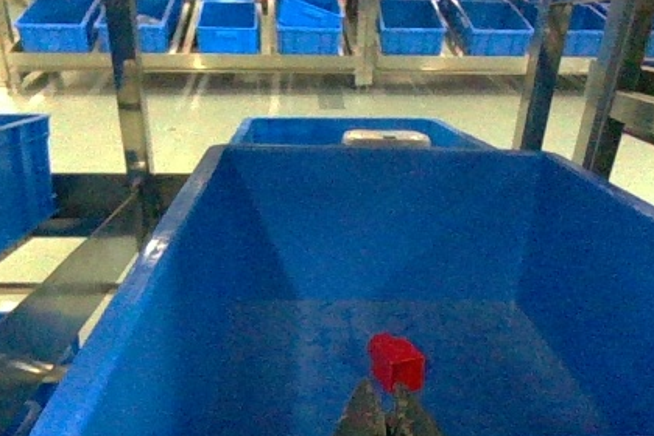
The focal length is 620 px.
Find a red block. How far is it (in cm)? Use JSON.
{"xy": [397, 362], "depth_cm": 52.1}
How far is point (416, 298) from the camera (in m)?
0.684
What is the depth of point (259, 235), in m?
0.653
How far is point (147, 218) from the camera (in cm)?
101.1
